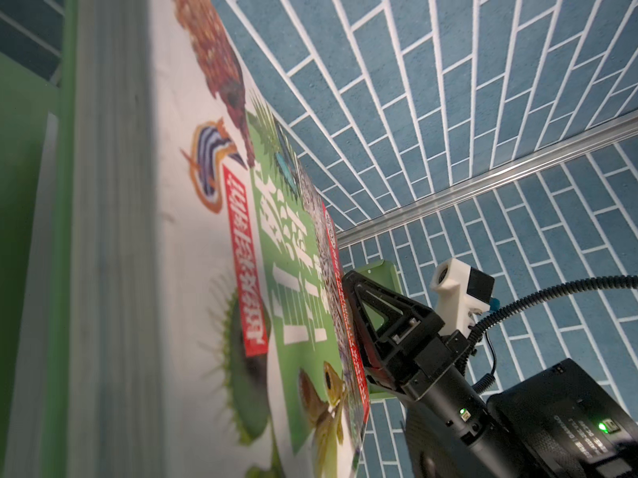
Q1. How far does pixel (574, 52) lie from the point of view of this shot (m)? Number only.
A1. 0.407

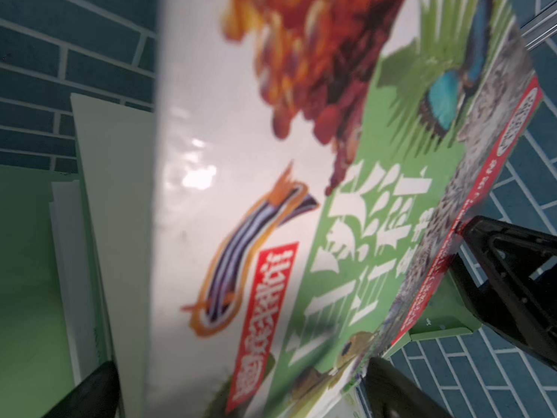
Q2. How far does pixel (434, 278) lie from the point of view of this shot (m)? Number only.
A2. 0.184

